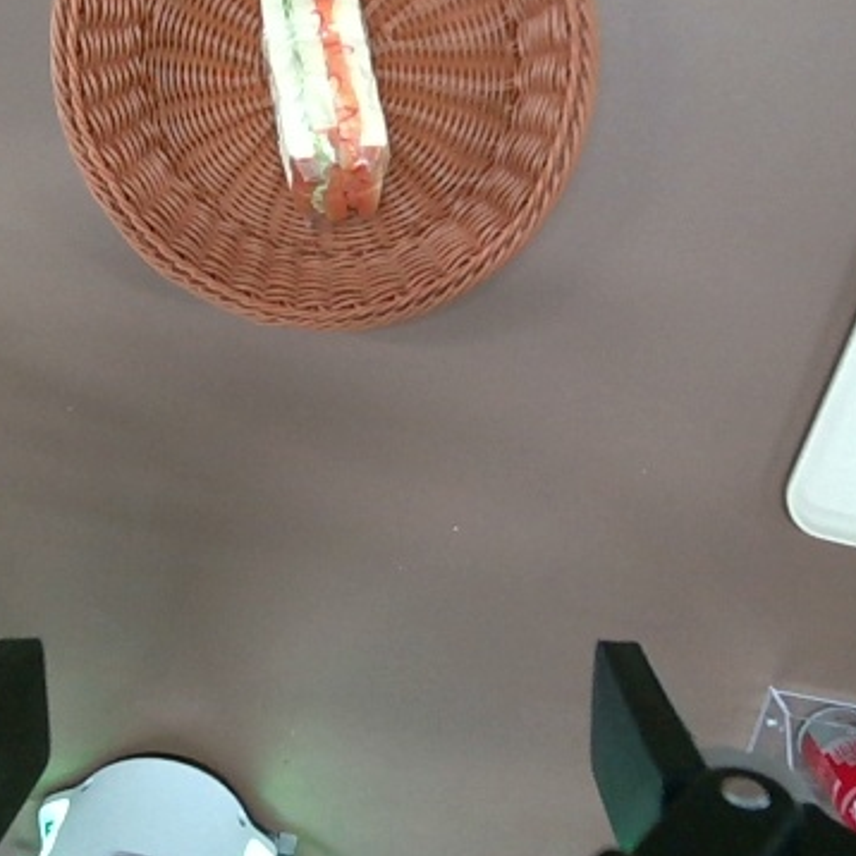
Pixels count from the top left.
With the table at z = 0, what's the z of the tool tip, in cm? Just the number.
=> 43.5
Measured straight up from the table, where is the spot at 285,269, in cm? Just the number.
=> 2.8
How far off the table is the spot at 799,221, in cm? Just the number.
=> 0.0
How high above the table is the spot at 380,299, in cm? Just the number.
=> 4.9
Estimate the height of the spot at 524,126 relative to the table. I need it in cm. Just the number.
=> 2.4
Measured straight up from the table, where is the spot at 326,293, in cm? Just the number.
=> 4.2
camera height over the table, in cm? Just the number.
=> 57.3
